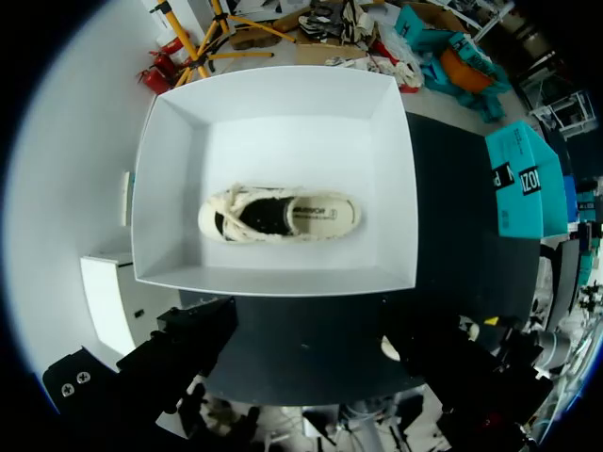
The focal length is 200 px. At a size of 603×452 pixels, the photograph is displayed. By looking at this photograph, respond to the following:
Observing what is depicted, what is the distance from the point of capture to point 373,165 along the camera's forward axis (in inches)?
13.62

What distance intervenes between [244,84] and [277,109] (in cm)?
9.6

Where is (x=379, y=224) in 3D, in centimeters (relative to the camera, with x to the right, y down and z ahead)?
(12.7, -1.2, 33.5)

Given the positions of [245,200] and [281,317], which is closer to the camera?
[245,200]

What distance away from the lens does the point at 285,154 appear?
1.127ft

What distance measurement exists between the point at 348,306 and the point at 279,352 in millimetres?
168

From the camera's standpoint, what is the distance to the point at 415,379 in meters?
0.350

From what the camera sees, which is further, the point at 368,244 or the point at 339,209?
the point at 368,244

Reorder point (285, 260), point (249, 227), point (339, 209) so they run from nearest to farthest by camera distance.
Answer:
point (249, 227), point (339, 209), point (285, 260)

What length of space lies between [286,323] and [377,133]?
1.266ft

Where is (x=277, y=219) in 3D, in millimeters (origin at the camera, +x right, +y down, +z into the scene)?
(-41, -16, 272)

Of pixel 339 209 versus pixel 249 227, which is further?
pixel 339 209

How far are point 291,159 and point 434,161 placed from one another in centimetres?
30.6

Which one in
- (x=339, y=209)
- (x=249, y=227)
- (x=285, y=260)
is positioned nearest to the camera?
(x=249, y=227)

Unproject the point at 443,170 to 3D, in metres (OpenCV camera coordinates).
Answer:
(0.299, -0.133, 0.349)

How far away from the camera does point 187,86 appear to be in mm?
205

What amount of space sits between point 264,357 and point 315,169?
0.383 m

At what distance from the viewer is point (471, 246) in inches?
13.82

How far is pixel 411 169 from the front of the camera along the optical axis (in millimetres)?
210

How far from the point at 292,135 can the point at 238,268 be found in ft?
0.872

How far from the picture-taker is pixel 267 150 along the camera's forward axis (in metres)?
0.343

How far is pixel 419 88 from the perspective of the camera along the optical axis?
112.5 centimetres

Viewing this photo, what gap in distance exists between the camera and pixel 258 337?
0.344m
